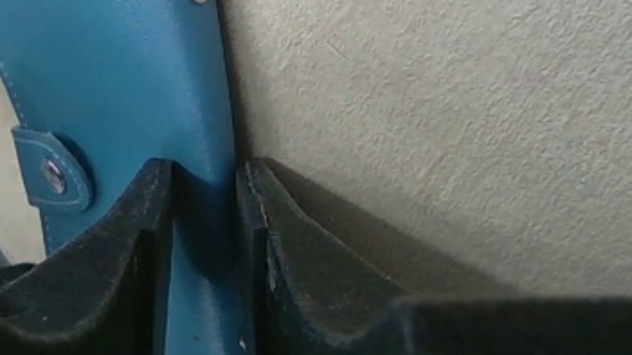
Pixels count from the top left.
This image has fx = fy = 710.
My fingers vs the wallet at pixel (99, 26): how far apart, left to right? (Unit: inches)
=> 0.9 inches to the left
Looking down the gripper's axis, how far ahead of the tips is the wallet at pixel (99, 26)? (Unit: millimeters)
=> 25 millimeters
